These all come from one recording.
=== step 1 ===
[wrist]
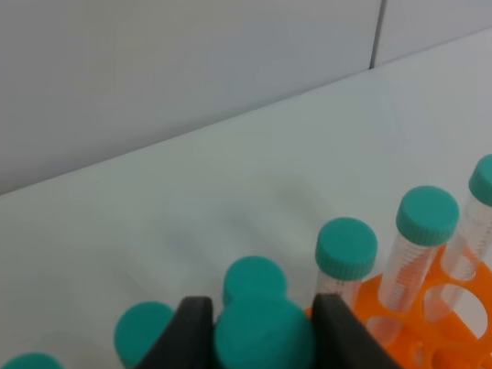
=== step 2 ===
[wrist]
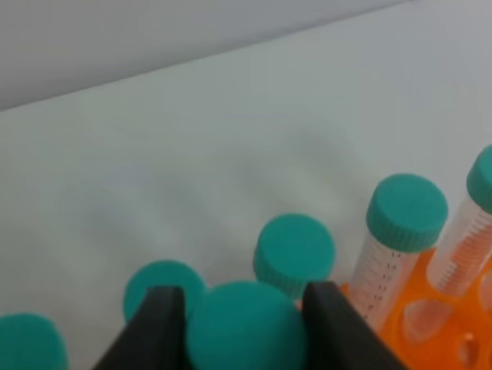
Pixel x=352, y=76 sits 401mm from the camera.
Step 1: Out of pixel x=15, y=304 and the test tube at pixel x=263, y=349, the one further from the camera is pixel x=15, y=304.
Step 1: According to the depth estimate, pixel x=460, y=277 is 259mm from the camera.
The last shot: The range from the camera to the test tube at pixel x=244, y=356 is 104mm.
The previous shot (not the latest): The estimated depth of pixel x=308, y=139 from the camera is 405mm.
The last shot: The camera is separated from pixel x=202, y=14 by 387mm.
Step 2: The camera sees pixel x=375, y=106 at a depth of 383mm.
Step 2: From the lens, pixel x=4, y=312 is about 279mm away.
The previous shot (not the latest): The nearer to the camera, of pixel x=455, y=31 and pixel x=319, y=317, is pixel x=319, y=317.
